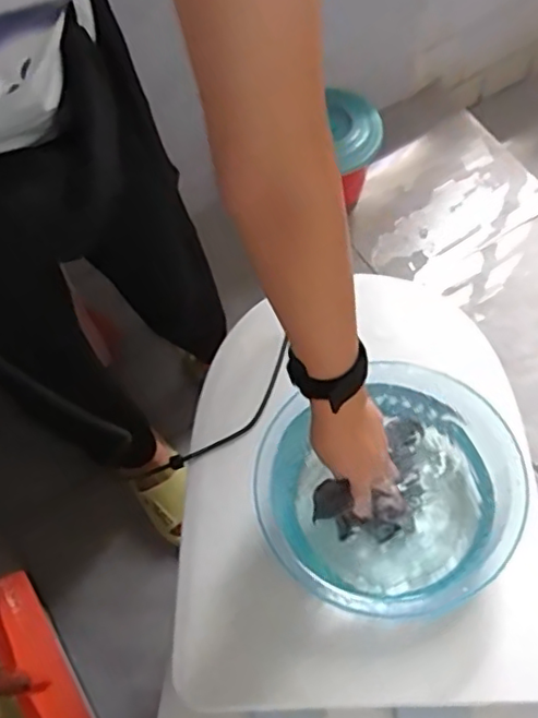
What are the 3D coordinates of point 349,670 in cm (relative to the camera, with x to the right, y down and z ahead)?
(7.0, 27.2, 55.1)

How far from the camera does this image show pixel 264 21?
279mm

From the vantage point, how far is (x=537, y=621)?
55.9 centimetres

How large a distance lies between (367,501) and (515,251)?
84.1 cm

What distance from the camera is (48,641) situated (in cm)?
78.7

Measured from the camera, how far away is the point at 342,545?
0.594 meters

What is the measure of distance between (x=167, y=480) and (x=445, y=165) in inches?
34.34

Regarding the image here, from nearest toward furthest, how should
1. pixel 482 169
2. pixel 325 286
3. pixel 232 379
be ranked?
pixel 325 286 < pixel 232 379 < pixel 482 169

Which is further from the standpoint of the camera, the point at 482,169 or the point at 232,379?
the point at 482,169

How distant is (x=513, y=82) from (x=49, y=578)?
1.578 m

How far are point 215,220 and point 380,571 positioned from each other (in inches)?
27.47

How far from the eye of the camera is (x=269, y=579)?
0.611 meters

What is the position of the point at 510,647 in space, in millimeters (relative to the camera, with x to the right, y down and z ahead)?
(211, 253, 545)

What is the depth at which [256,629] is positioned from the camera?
589 mm

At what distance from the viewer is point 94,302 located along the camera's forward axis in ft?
4.022

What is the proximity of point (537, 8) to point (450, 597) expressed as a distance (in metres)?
1.539

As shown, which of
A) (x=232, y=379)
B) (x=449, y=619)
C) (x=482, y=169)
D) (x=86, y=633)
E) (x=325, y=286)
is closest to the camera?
(x=325, y=286)

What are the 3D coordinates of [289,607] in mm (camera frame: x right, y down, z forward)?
(19, 230, 593)

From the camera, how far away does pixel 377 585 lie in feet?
1.929

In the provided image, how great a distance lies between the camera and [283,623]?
585 millimetres

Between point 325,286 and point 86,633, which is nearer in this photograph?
point 325,286

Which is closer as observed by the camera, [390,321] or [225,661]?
[225,661]

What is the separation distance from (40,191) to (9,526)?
891 millimetres
